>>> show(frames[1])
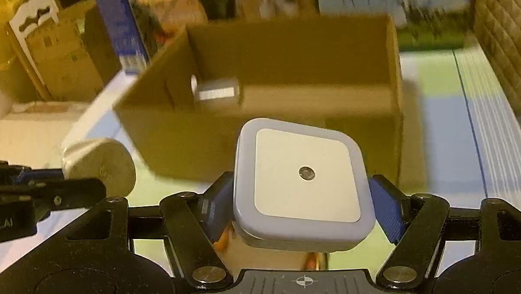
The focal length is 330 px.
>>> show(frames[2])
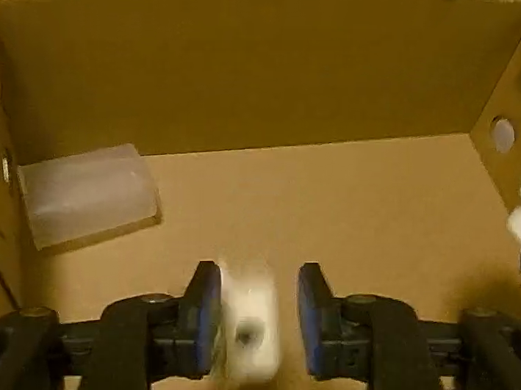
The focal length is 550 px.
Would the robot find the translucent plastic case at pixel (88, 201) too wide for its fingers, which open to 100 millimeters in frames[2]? no
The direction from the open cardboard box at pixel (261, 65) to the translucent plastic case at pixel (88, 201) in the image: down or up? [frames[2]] down
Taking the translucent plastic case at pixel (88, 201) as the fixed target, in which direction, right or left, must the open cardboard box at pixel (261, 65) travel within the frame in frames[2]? left
